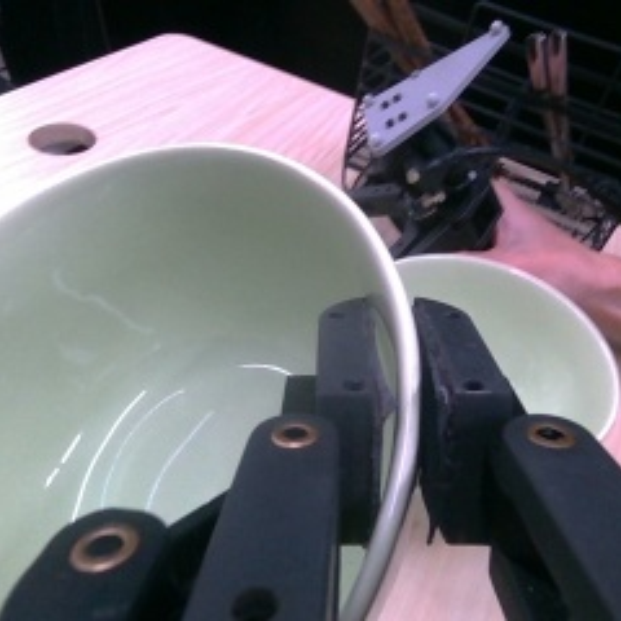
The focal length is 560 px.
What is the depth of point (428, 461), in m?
0.079
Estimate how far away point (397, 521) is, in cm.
7.5
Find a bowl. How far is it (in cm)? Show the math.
Location: (544, 340)
Edge pixels: (445, 253), (613, 418)
Apparent size = √((613 − 445)² + (418 − 253)²) = 235 px
Physical size ≈ 11.0 cm
Depth = focal length × physical size ÷ apparent size = 560 × 11.0 ÷ 235 = 26.2 cm
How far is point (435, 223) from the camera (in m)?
0.313
